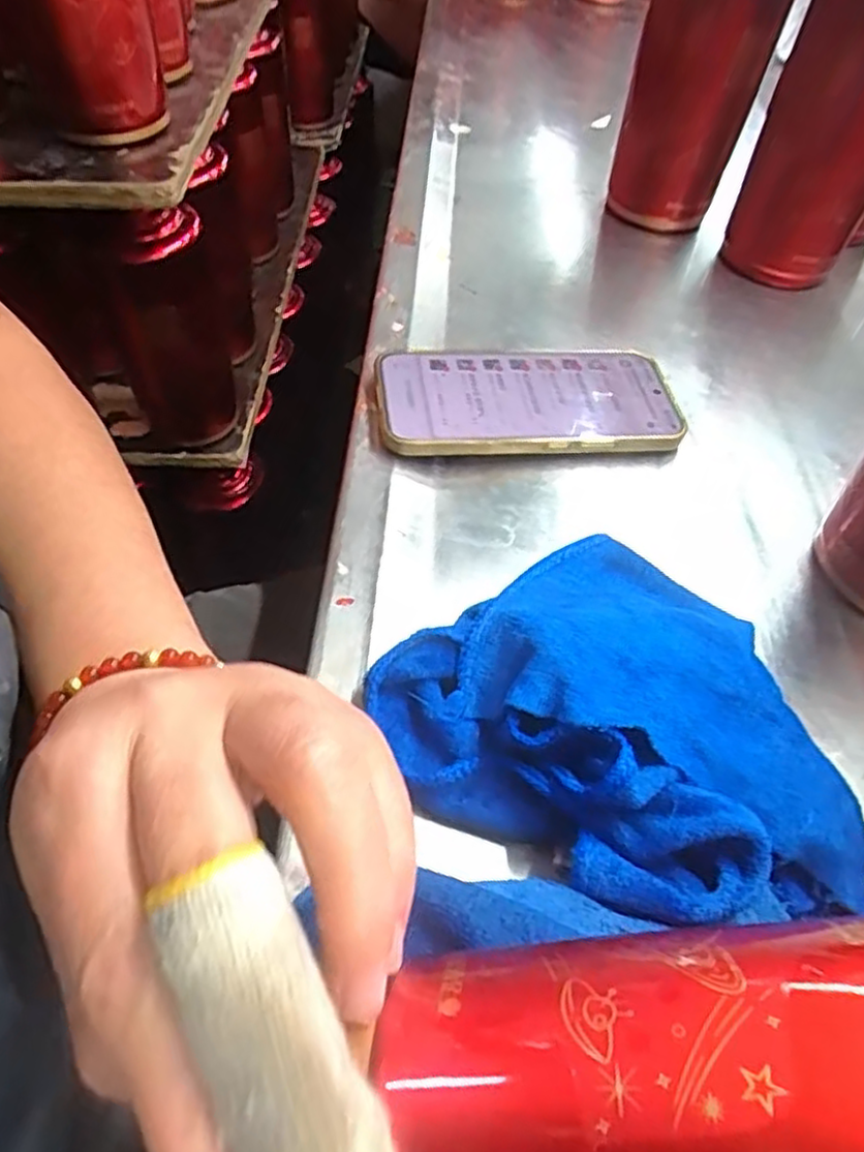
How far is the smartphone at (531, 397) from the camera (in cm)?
39.6
